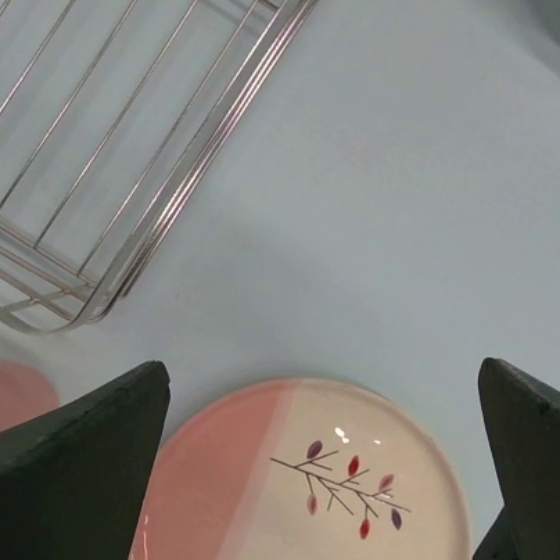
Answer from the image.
Operator: To bring the rack at <60, 107> to the cream-and-pink plate at <305, 513>, is the motion to the right or to the left in the image?
Robot: right
Operator: Which way, up or down in the image, would the cream-and-pink plate at <305, 513> have to slide to end up at the rack at <60, 107>?
Robot: up
Operator: Would the fingertips undershoot the level of the rack at <60, 107> were the gripper moved 11 centimetres forward along its axis? (Y/N)
Robot: Y
